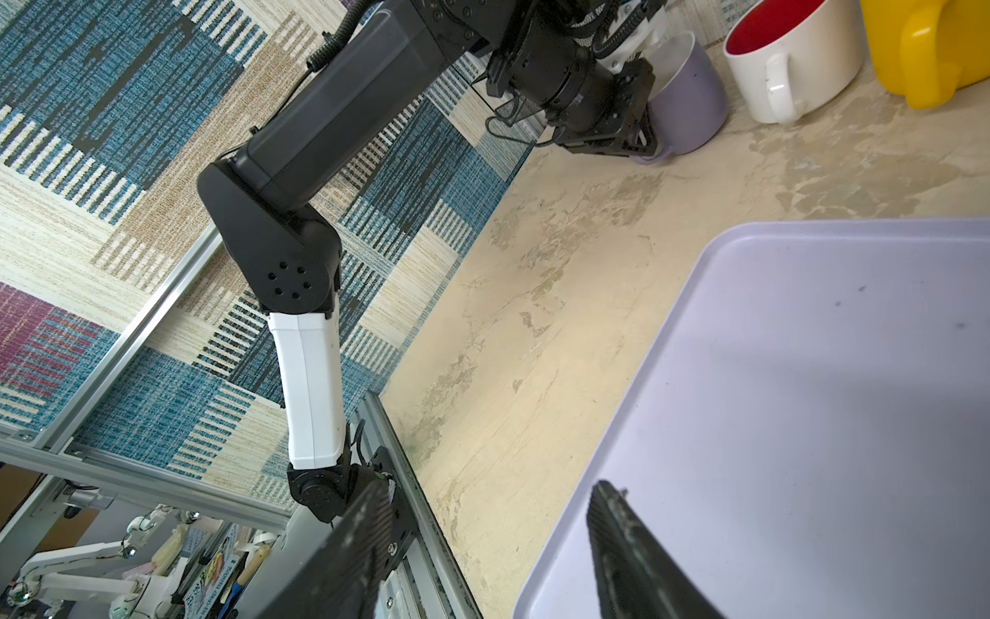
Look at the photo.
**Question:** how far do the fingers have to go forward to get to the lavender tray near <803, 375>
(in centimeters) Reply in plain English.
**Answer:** Close to 11.9cm.

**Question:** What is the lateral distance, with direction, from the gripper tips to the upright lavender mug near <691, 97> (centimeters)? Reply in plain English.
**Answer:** For the upright lavender mug near <691, 97>: 21.9cm to the right.

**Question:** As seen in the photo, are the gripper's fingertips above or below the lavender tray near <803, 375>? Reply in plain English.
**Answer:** The gripper's fingertips appear below the lavender tray near <803, 375> in the photo.

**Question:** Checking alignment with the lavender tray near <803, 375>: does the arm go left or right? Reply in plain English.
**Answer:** Right, I think.

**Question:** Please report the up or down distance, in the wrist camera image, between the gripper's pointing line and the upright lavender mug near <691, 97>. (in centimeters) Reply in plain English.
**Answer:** Around 10.6cm up, I think.

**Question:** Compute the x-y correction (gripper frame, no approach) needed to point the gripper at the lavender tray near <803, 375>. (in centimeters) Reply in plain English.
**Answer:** The in-plane displacement from the gripper axis to the lavender tray near <803, 375> amounts to 20.8cm to the right and 5.3cm down.

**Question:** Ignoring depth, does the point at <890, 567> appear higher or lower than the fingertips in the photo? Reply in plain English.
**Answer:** The point at <890, 567> is lower in the photo.

